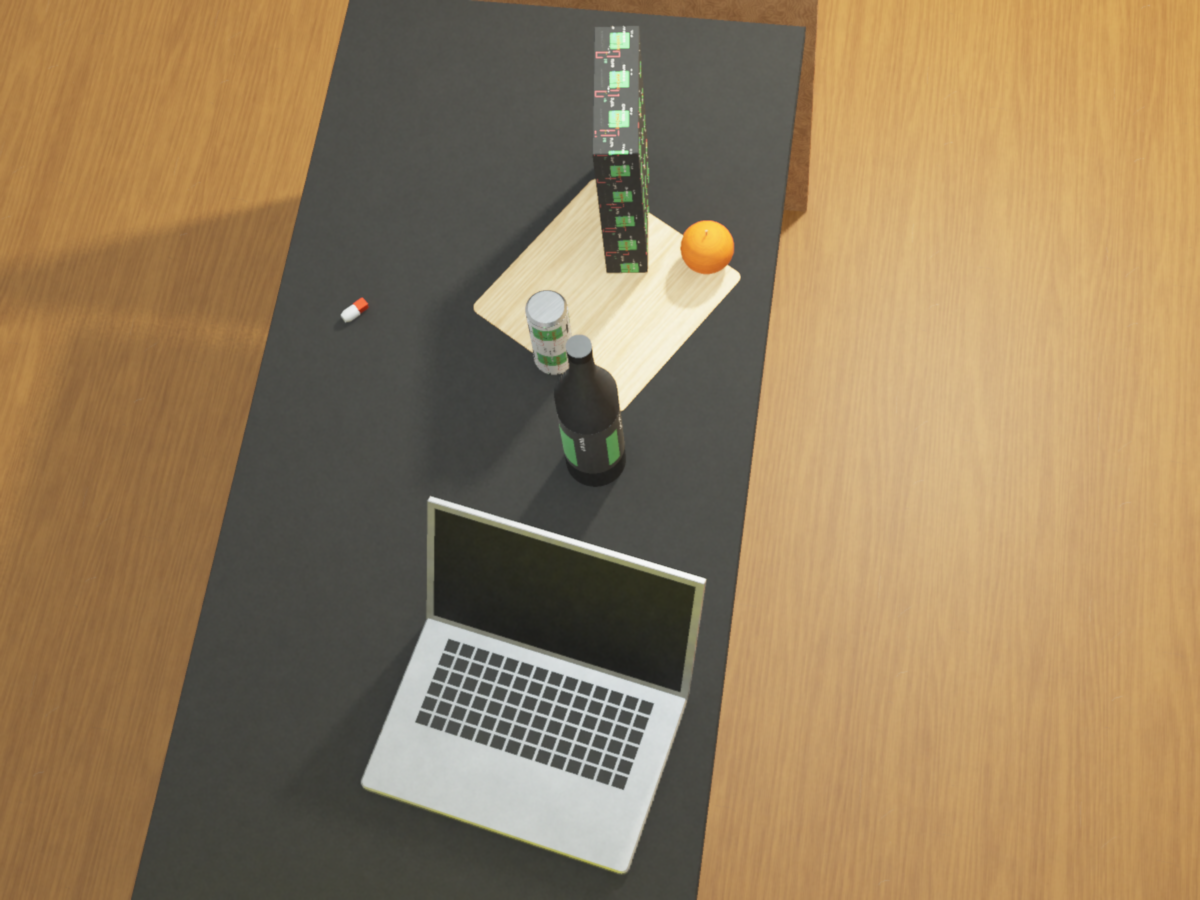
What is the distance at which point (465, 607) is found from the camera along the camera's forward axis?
243.9 centimetres

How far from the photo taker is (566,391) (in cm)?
236.8

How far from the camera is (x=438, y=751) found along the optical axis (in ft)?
7.887

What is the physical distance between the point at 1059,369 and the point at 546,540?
1265mm

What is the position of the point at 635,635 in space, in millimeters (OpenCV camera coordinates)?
(41, 215, 2367)

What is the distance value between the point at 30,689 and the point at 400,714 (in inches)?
37.85

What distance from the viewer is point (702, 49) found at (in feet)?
9.277

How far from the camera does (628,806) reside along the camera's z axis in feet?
7.747

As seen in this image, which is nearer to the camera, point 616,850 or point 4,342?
point 616,850

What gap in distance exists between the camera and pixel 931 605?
3.109 m

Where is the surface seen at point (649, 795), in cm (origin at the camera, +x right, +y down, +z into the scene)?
(5.7, 40.1, 236.5)

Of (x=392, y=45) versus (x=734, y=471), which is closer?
(x=734, y=471)

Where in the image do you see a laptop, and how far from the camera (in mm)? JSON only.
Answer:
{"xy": [540, 687], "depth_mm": 2429}

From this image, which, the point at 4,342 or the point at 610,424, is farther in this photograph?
the point at 4,342

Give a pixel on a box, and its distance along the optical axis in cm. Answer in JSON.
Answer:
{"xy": [620, 148], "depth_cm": 242.9}

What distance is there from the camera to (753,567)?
3.154m

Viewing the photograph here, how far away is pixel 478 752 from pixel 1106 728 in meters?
1.080

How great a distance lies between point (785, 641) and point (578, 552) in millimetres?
867

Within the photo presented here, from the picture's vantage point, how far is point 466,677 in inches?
96.08
